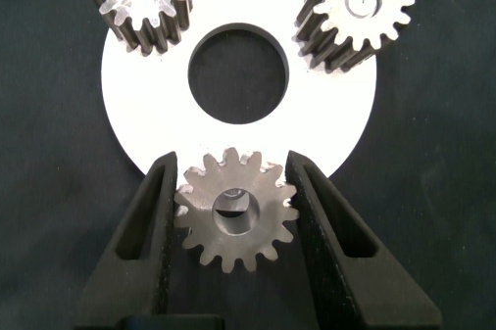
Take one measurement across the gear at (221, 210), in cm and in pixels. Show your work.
Actual span ≈ 3.5 cm
Opposite edges: (178, 214), (288, 205)
Span in pixels = √((288 - 178)² + (214 - 205)²) = 110 px
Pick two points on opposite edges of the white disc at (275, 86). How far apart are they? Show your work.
Actual span ≈ 13.5 cm
Opposite edges: (104, 97), (375, 80)
Span in pixels = √((375 - 104)² + (97 - 80)²) = 272 px
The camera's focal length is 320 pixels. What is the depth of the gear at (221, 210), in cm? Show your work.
Depth = focal length × actual span / span in pixels = 320 × 3.5 / 110 = 10.2 cm
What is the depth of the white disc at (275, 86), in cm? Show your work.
Depth = focal length × actual span / span in pixels = 320 × 13.5 / 272 = 15.9 cm
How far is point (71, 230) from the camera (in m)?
0.17
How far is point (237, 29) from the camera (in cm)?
16.3
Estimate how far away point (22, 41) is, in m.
0.17
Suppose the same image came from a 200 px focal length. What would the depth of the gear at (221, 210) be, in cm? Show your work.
Depth = focal length × actual span / span in pixels = 200 × 3.5 / 110 = 6.4 cm
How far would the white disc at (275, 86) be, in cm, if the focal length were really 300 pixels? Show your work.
Depth = focal length × actual span / span in pixels = 300 × 13.5 / 272 = 14.9 cm
